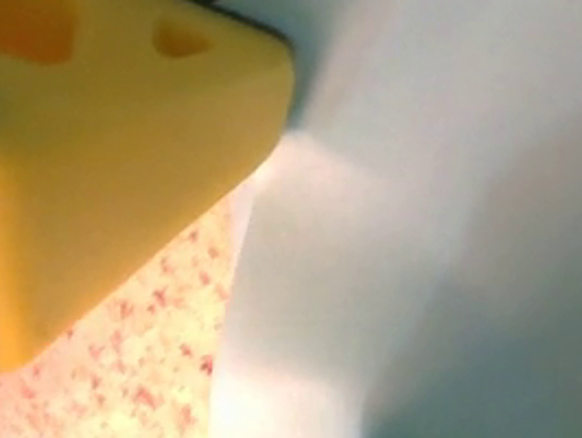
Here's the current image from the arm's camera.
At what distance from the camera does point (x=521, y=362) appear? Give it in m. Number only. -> 0.079
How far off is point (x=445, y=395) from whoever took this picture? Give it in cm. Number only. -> 8.7
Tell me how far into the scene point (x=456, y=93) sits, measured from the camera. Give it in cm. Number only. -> 7.7
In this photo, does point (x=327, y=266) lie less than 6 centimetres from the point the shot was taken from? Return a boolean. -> false
